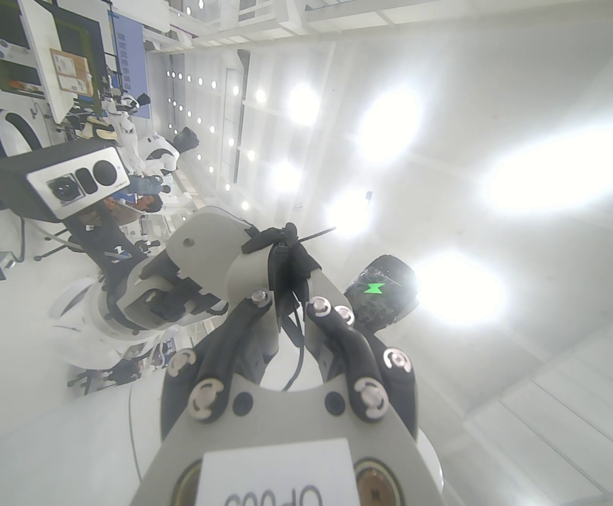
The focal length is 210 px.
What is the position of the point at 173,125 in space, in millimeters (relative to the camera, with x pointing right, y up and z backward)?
(-3805, 3935, -6696)

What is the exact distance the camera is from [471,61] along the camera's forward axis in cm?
188.5

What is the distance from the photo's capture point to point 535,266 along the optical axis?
176.8 cm

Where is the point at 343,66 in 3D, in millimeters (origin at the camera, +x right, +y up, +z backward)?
(618, 2359, -2731)

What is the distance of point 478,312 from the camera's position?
1885mm

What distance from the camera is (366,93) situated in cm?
257.1

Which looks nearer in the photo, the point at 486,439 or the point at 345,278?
the point at 486,439

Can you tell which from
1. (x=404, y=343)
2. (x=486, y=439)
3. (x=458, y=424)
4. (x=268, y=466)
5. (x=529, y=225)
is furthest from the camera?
(x=404, y=343)

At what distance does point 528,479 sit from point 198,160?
8.575m

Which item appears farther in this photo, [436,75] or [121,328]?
[436,75]

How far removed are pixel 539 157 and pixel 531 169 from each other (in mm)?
81

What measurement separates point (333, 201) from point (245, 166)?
3.266 metres

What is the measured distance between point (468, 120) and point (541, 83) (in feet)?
1.450

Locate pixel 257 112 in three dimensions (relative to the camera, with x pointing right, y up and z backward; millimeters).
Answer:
(-846, 3125, -4820)

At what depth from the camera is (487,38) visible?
175.9 centimetres

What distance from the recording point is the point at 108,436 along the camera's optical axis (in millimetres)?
251

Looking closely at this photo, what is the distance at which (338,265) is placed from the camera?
3.694 m

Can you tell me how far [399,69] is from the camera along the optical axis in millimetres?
2283

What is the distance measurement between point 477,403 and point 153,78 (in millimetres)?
9512

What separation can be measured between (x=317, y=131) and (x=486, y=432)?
3915 millimetres

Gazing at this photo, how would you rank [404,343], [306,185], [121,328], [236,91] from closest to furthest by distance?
[121,328] < [404,343] < [306,185] < [236,91]

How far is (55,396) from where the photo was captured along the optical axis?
1.452m

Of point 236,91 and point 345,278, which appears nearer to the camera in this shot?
point 345,278
